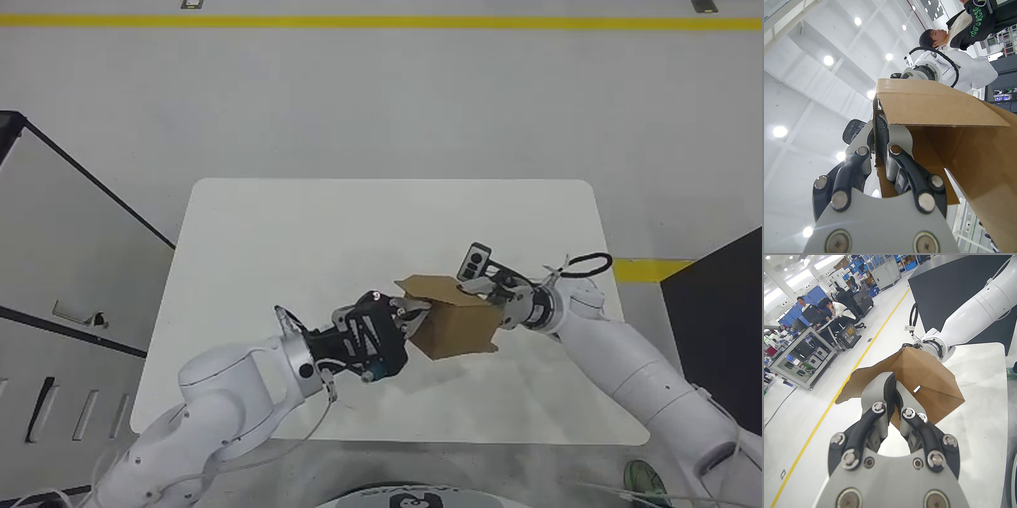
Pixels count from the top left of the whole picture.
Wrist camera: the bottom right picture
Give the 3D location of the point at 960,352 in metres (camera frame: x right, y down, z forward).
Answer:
(0.324, -0.131, 0.513)

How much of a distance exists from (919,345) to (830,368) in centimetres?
307.7

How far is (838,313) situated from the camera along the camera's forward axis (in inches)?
114.38

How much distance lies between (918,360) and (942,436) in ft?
0.261

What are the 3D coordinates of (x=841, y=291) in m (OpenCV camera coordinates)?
(-1.412, -2.612, 3.217)

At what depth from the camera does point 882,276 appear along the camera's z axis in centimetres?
488.3

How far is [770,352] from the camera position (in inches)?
91.37

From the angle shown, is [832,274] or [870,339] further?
[832,274]

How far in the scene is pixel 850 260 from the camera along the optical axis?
206.07 inches

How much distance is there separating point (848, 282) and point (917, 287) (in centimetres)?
474.8

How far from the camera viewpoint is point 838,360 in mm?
2947

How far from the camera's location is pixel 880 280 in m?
5.060

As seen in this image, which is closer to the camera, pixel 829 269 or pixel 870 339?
pixel 870 339

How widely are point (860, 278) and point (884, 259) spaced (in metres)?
1.640

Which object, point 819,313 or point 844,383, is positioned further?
point 819,313

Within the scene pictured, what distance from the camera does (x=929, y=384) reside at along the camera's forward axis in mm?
124

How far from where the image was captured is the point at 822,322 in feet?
8.943

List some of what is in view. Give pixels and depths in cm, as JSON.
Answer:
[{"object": "small white label", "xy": [916, 389], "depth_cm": 13.1}]
